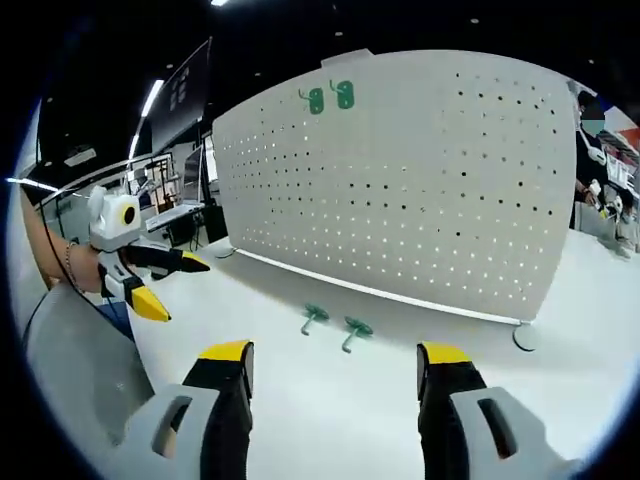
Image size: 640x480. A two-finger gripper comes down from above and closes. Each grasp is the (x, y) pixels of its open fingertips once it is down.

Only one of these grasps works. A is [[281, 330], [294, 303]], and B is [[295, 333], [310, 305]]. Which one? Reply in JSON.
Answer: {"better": "B", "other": "misses"}

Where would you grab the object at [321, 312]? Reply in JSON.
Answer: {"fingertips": [[303, 302], [324, 326]]}

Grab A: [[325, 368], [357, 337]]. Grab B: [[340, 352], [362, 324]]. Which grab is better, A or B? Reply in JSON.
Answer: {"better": "B", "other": "slips"}

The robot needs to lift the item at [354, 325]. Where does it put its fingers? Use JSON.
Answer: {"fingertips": [[357, 348], [359, 318]]}

